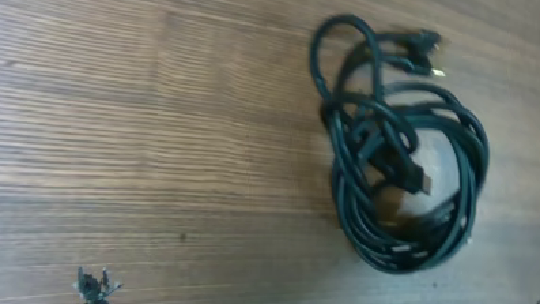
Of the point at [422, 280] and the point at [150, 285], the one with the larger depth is the point at [422, 280].
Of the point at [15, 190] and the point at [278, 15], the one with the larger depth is the point at [278, 15].
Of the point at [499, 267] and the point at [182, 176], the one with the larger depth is the point at [499, 267].
